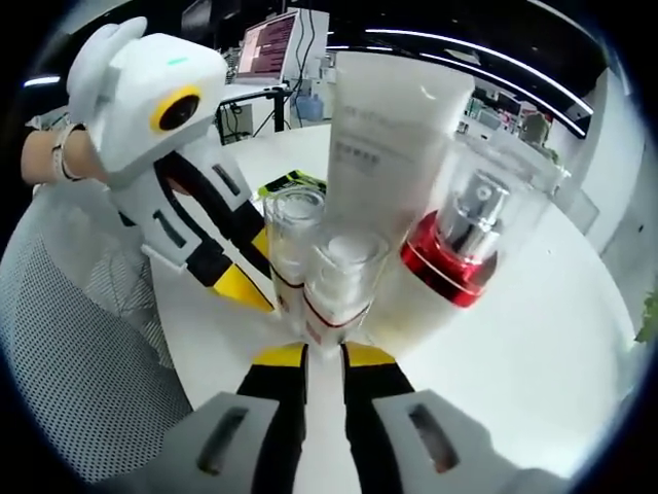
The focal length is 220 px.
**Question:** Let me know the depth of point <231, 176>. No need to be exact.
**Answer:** 5 inches

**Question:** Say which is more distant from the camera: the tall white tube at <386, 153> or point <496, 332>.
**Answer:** Point <496, 332>

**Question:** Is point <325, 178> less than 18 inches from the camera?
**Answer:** Yep

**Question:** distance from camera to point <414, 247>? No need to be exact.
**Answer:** 3 inches

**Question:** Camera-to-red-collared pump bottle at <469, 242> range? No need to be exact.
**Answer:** 2 inches

